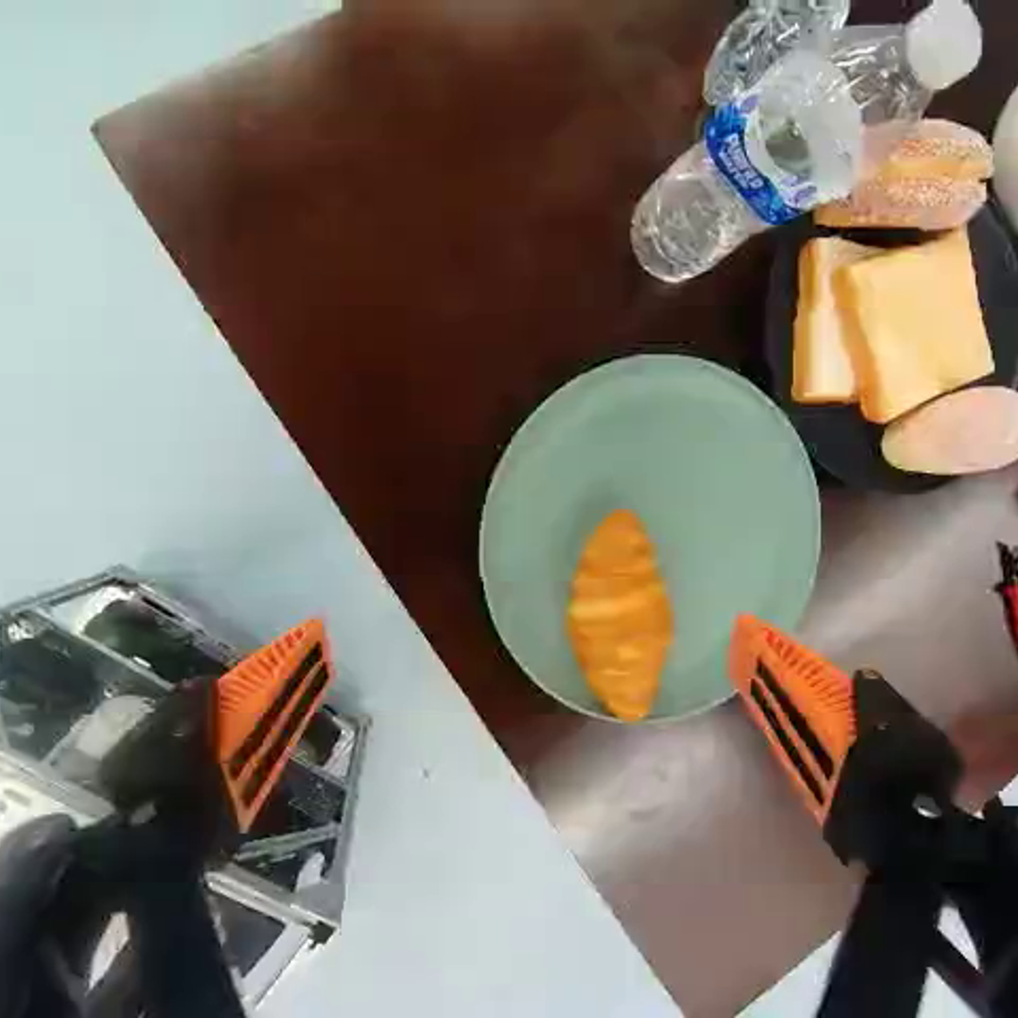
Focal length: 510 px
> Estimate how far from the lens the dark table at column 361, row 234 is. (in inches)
12.3in
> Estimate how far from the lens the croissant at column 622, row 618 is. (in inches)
12.8in
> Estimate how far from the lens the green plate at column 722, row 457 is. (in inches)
14.7in
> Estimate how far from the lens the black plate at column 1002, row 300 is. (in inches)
16.2in
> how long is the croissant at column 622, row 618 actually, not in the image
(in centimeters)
14.0cm
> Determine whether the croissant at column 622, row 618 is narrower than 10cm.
yep
